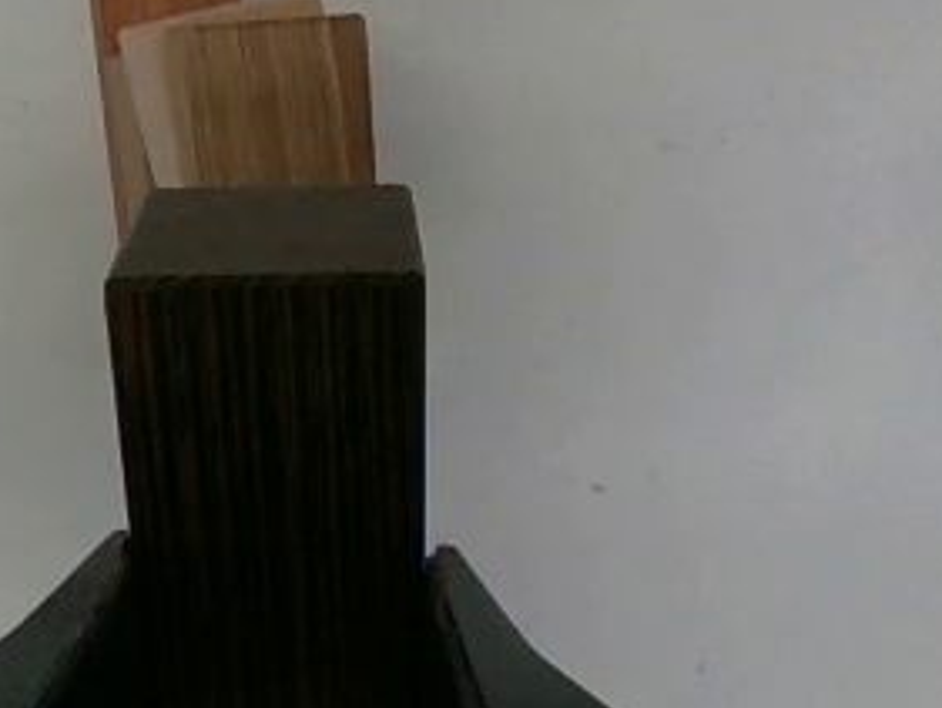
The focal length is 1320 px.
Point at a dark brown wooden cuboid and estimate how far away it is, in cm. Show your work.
Pixel: (266, 310)
Edge pixels: (127, 485), (422, 482)
Size in pixels = √((422 - 127)² + (485 - 482)²) = 295 px
Real size ≈ 3.0 cm
Distance from the camera = focal length × real size / size in pixels = 1320 × 3.0 / 295 = 13.4 cm
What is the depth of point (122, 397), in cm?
12.7
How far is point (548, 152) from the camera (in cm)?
32.2
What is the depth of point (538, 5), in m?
0.312
